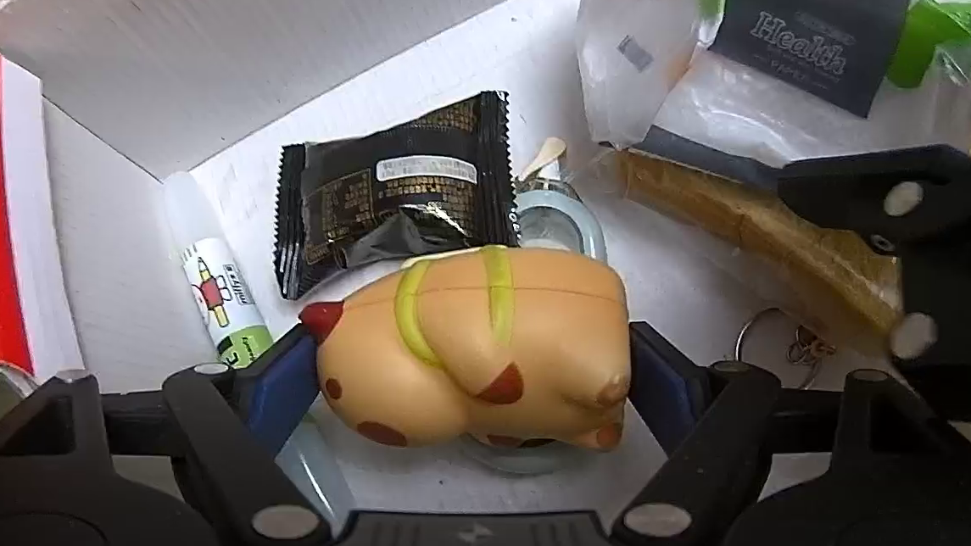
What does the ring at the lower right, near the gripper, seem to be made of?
It seems to be made of metal.

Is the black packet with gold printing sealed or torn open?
Sealed

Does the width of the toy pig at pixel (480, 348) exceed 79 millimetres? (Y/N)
N

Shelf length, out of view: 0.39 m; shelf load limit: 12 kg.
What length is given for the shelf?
The shelf's length is given as 0.39 m.

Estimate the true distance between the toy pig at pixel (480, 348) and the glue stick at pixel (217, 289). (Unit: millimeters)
roughly 107 millimetres

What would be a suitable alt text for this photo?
A robot gripper holds a plump tan toy above a white box of assorted small items.

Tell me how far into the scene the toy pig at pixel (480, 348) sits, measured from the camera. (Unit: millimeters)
roughly 123 millimetres

